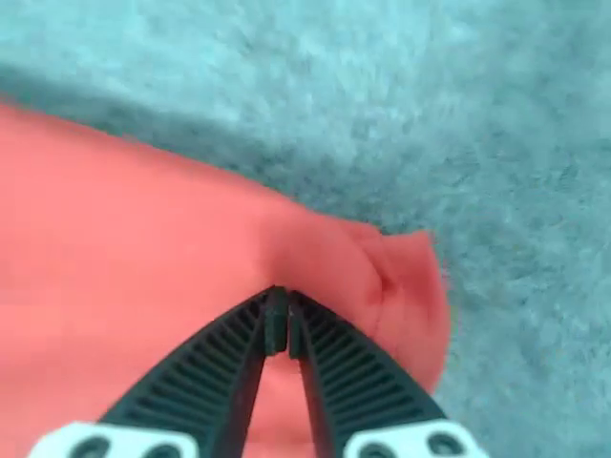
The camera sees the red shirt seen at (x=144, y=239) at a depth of 13.5 cm.
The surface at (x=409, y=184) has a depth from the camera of 14.6 cm.
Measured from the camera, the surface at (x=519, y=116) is 14.3 cm away.
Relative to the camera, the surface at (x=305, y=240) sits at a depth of 13.4 cm.
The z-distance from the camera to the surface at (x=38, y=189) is 12.8 cm.
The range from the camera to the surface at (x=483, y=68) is 13.9 cm.
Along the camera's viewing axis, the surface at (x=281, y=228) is 13.4 cm out.
